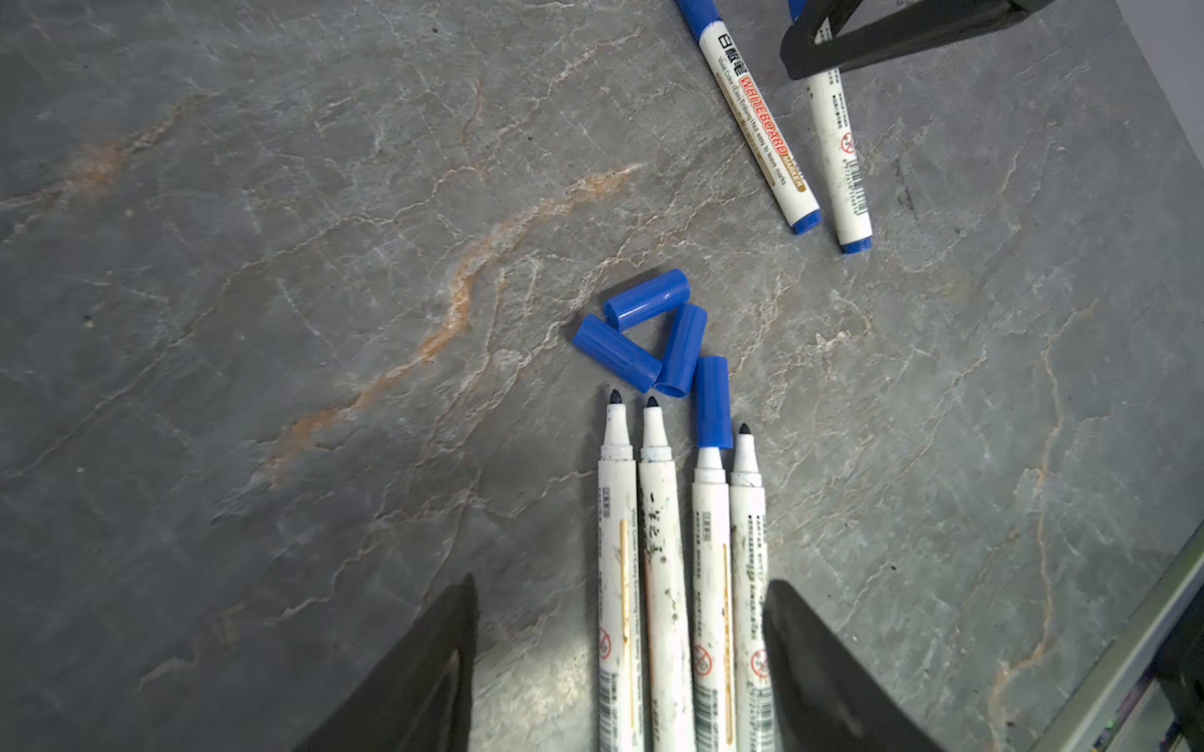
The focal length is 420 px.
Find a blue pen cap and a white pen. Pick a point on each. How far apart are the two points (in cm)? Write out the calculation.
Blue pen cap: pixel (629, 361), depth ≈ 15.7 cm
White pen: pixel (658, 471), depth ≈ 15.2 cm
Difference in the image plane ≈ 3.8 cm
Depth difference = 15.7 - 15.2 = 0.5 cm
Straight-line distance = √(difference in the image plane² + depth difference²) = √(3.8² + 0.5²) = 3.8 cm
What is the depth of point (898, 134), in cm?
24.4
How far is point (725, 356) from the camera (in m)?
0.183
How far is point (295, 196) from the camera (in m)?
0.147
